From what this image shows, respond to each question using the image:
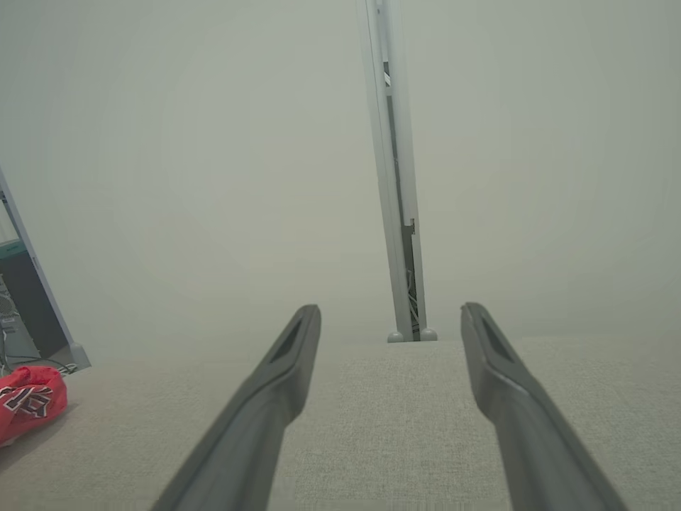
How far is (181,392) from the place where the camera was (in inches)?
18.16

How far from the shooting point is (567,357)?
388 mm

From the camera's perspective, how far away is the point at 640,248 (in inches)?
24.18

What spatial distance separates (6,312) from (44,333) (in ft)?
0.565

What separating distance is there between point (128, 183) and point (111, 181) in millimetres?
48

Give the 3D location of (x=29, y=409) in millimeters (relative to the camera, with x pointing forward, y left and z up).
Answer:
(424, 359, -179)

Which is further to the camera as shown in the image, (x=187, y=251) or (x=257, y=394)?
(x=187, y=251)

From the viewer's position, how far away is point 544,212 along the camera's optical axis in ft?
2.139

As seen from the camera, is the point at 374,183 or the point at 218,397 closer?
the point at 218,397

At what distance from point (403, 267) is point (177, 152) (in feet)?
1.827

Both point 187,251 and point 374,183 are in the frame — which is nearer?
point 374,183

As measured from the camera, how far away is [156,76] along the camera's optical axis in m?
0.799

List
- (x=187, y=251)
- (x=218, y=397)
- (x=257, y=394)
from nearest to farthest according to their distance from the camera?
(x=257, y=394)
(x=218, y=397)
(x=187, y=251)

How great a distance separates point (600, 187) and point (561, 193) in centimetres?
6.9

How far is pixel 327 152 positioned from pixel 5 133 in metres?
0.819

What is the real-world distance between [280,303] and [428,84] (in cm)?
57.1

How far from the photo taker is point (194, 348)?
97.8 cm

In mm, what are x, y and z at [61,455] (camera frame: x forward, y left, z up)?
(377, 291, -209)

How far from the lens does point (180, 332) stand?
98.0 centimetres

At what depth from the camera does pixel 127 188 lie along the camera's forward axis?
0.895 meters

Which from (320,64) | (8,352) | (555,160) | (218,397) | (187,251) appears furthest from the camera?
(8,352)

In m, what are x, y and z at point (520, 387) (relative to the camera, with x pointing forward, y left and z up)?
(0.070, -0.039, -0.029)

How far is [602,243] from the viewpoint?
633 mm
